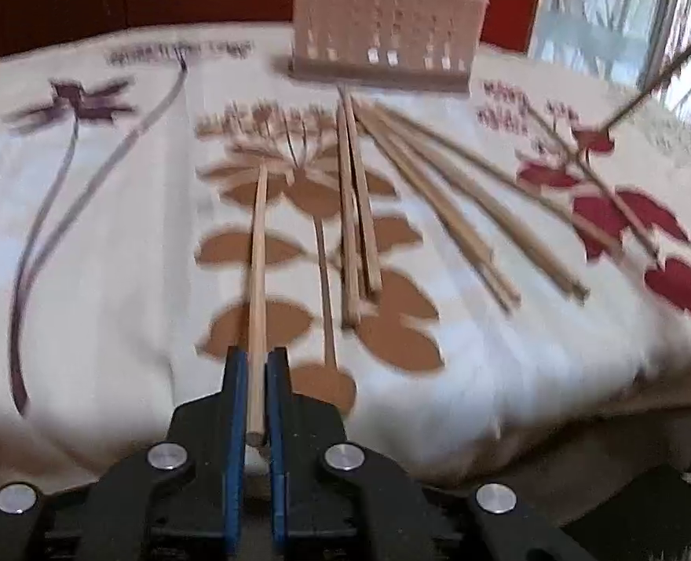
range offset the spot at pixel (285, 170) behind the spot at pixel (192, 338):
10.5 cm
the spot at pixel (320, 129) depth from viewpoint:
36.3 cm
depth at the spot at pixel (204, 315):
21.8 cm
the spot at pixel (587, 291) to the spot at pixel (204, 315) dist:
21.1 cm
estimated 3D distance, the spot at pixel (30, 496) to the spot at pixel (320, 129):
34.3 cm
nearest to cam (the spot at pixel (30, 496)|the spot at pixel (366, 370)):
The spot at pixel (30, 496)
the spot at pixel (587, 291) depth estimate:
25.7 cm
